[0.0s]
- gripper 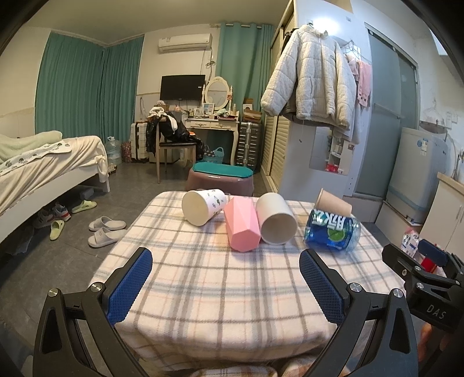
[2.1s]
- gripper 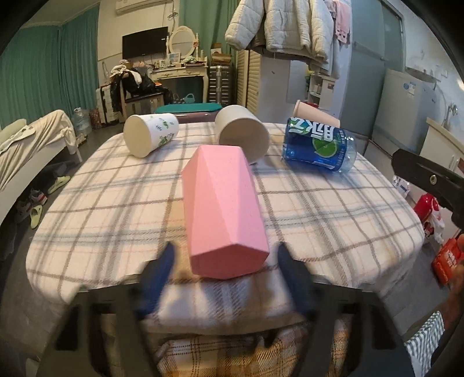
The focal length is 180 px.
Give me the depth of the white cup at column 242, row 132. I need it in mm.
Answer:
216
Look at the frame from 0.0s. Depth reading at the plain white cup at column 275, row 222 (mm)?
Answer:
303
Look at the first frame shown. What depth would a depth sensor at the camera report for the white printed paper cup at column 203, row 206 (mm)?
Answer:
336
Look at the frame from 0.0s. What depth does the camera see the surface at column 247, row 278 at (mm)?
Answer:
244
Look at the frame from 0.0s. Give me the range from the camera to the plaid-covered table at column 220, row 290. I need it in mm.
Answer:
221
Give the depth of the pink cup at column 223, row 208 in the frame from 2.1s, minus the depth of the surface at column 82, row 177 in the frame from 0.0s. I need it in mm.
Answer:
-1031
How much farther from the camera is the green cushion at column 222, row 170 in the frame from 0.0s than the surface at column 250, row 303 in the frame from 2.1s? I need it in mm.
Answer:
770
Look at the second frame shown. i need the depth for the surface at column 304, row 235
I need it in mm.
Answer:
152
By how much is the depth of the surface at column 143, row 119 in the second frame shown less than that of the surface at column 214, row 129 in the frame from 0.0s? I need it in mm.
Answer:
2004
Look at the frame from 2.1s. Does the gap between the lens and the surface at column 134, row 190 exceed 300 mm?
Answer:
no
